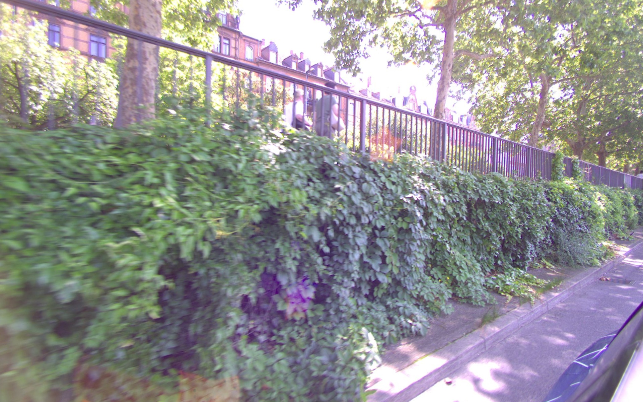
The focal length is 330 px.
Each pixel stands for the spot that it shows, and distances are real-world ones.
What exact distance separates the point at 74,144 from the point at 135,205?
0.58m

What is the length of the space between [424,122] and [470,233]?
186 centimetres

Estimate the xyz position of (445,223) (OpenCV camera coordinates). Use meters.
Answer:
(1.82, 0.36, 4.71)

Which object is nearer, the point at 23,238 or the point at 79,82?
the point at 23,238

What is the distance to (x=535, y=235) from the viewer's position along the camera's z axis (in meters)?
6.00

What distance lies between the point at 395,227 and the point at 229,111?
2079 mm

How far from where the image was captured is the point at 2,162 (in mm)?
1769

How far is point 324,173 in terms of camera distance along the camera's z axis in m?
3.17

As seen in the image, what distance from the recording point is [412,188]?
3813 millimetres

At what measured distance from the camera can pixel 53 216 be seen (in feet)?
5.94

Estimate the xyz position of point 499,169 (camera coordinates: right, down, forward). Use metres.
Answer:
(3.77, -0.55, 6.88)

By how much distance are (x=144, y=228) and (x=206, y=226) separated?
0.46 metres

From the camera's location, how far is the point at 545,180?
8.45 meters

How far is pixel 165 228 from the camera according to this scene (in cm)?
210

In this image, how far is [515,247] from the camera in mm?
6202

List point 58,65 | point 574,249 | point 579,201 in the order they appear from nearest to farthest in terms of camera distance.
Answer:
point 58,65
point 574,249
point 579,201

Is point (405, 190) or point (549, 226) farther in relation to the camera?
point (549, 226)

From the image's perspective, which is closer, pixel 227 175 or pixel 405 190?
pixel 227 175

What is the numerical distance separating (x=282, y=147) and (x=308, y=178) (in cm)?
36

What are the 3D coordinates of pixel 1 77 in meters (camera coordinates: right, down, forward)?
(-1.96, -0.71, 2.07)

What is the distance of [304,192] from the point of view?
2963 mm

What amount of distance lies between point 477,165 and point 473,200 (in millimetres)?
1296

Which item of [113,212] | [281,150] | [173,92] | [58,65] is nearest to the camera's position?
[113,212]
